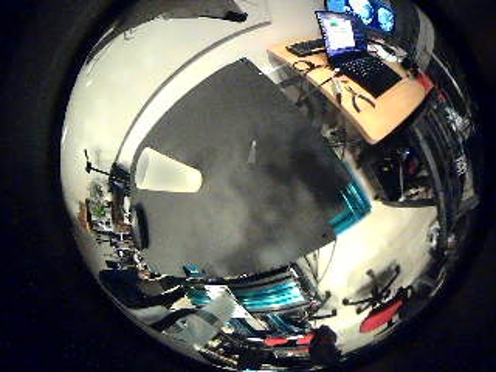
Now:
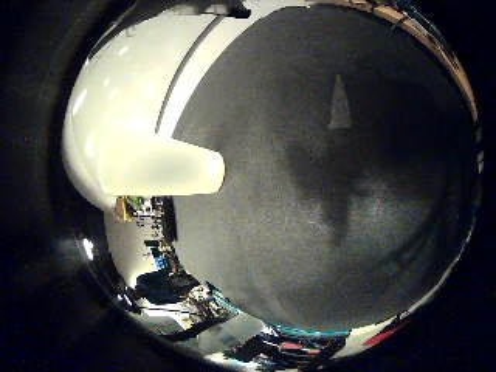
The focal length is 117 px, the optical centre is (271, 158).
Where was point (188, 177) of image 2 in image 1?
[187, 181]
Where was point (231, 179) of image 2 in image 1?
[206, 183]
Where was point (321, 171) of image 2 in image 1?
[244, 177]
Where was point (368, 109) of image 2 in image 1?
[261, 155]
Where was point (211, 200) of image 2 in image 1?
[191, 198]
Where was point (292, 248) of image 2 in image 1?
[235, 208]
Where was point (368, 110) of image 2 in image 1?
[261, 155]
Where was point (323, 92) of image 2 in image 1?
[247, 147]
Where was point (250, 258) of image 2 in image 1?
[217, 222]
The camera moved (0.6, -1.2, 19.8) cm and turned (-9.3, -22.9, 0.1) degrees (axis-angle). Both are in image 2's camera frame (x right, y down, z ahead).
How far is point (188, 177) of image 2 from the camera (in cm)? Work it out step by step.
Match in image 1: (187, 181)
Lens distortion: too large to triangulate
Estimated depth: about 12.7 cm
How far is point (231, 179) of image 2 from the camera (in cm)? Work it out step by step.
Match in image 1: (206, 183)
Lens distortion: too large to triangulate
Estimated depth: about 16.7 cm
